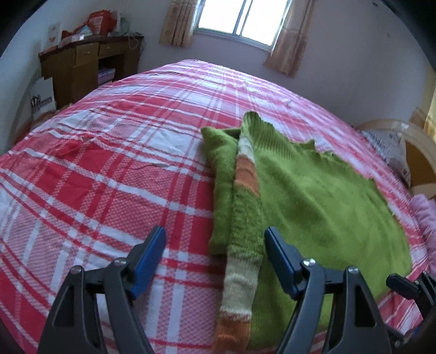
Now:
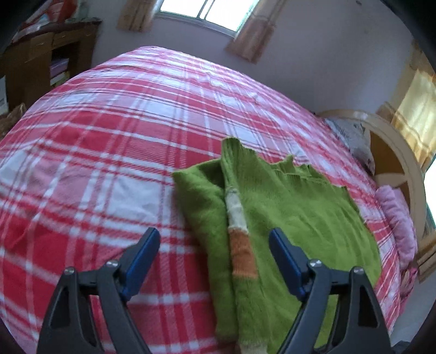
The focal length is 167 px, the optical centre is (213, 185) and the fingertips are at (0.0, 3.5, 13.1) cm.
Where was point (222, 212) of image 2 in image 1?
[234, 147]
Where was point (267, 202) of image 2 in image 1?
[281, 159]
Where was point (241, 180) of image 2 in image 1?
[257, 139]
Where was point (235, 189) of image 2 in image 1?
[247, 136]
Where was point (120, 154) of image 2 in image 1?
[163, 118]
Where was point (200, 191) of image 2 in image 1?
[219, 136]
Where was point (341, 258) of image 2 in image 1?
[365, 233]
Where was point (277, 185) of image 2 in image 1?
[294, 154]
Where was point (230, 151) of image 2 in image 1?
[250, 120]
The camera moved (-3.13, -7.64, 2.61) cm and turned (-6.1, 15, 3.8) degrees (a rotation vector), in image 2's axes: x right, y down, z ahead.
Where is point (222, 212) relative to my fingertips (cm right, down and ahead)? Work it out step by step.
Same point in image 1: (234, 147)
Lens distortion: small
With the camera's turn undone = (234, 147) rotated by (6.1, -15, -3.8) degrees = (187, 128)
Disparity in y = 128 - 212 = -84 px
Pixels from centre = 128 - 185 = -57 px
Depth = (focal length · move down - pixels from centre · move ahead) / disparity = (167 · (-7.64) - (-57) · 2.61) / (-84) = (-1275.88 - (-148.77)) / (-84) = -1127.11 / (-84) = 13.4 cm
Right of the camera = (x - centre x) · depth / focal length = (222 - 213) · 13.4 / 167 = 0.7 cm
Down from the camera = (y - centre y) · depth / focal length = (212 - 185) · 13.4 / 167 = 2.2 cm
From the fingertips = (right, down, depth) - fingertips = (0.7, 2.2, 13.4) - (0.0, 3.5, 13.1) = (0.7, -1.3, 0.3) cm
Between the fingers? maybe
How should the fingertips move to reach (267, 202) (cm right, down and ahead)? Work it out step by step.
Same point in image 1: (281, 159)
Lens distortion: small
With the camera's turn undone = (281, 159) rotated by (6.1, -15, -3.8) degrees = (233, 140)
Disparity in y = 140 - 202 = -62 px
Pixels from centre = 140 - 185 = -45 px
Depth = (focal length · move down - pixels from centre · move ahead) / disparity = (167 · (-7.64) - (-45) · 2.61) / (-62) = (-1275.88 - (-117.45)) / (-62) = -1158.43 / (-62) = 18.7 cm
Right of the camera ≈ 6.4 cm
Down from the camera ≈ 2.0 cm
From the fingertips = (right, down, depth) - fingertips = (6.4, 2.0, 18.7) - (0.0, 3.5, 13.1) = (6.4, -1.5, 5.6) cm
Between the fingers? no
